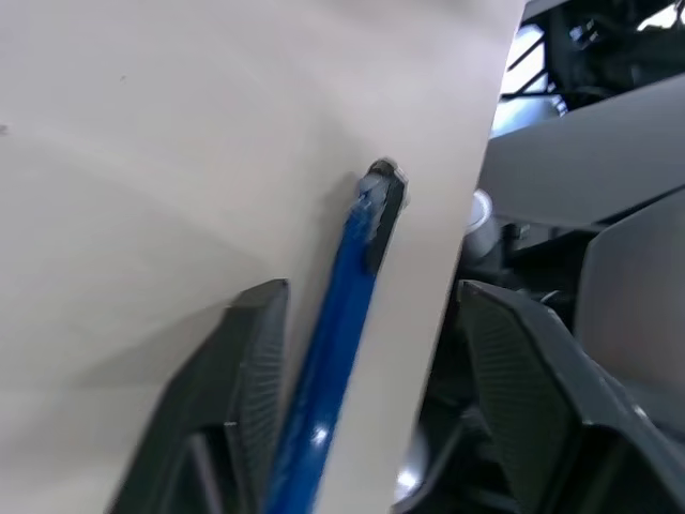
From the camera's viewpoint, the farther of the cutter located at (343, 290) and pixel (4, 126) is the cutter located at (343, 290).
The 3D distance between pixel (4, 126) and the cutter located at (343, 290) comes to 8.0 cm.
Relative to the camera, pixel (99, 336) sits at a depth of 8.0 cm.
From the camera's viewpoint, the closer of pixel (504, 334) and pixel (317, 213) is pixel (504, 334).
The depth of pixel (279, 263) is 10.4 cm.
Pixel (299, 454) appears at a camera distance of 9.4 cm.
